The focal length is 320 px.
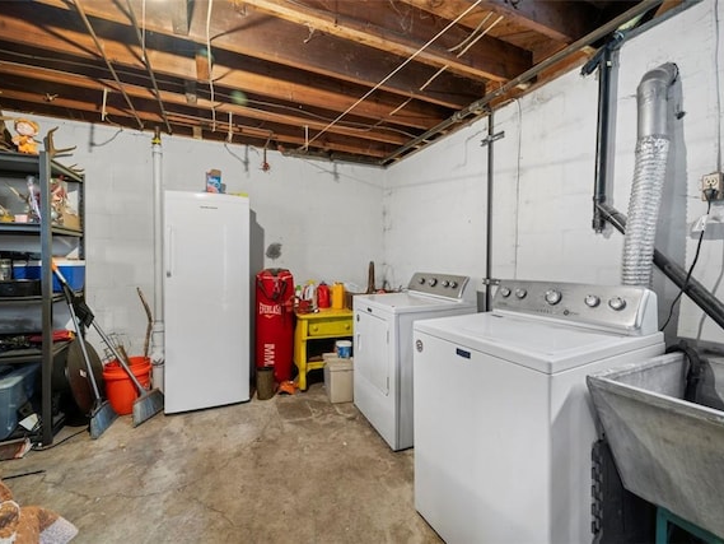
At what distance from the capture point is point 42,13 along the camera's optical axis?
174 cm

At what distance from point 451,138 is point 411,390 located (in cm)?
214

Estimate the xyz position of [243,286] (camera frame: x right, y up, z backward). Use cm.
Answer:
(-103, -12, -282)

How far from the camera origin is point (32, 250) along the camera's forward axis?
268 centimetres

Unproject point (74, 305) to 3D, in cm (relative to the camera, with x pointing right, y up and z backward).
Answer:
(-222, -26, -253)

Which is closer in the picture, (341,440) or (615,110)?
(615,110)

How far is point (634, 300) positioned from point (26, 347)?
3.60 m

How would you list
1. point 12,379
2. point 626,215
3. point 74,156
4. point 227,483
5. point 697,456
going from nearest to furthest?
1. point 697,456
2. point 626,215
3. point 227,483
4. point 12,379
5. point 74,156

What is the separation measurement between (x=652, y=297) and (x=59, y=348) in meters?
3.62

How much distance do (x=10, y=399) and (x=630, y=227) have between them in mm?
3672

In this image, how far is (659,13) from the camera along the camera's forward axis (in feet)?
4.77

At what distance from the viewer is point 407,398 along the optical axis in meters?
2.08

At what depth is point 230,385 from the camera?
2.80 metres

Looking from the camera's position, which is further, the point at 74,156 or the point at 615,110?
the point at 74,156

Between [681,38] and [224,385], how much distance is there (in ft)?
11.7

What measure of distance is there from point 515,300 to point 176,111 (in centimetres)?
300

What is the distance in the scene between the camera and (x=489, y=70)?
1.95 meters

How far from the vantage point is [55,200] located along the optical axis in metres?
2.45

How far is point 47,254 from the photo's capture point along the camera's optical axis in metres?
2.21

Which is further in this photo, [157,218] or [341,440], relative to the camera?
[157,218]

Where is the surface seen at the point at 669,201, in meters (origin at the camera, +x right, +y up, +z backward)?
(1.42, 0.32, -1.42)

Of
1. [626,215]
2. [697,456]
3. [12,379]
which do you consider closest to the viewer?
[697,456]

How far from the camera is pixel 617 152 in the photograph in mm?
1604
